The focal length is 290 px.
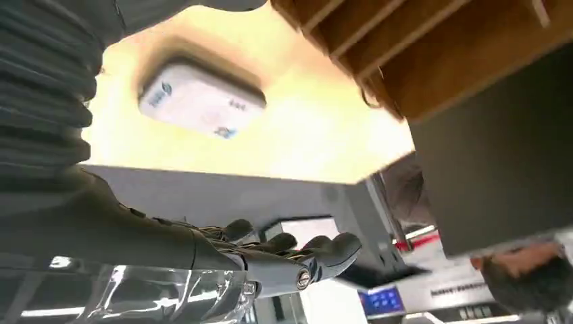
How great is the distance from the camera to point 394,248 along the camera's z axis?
152.5 cm

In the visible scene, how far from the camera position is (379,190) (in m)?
2.150

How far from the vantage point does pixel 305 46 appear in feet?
1.076
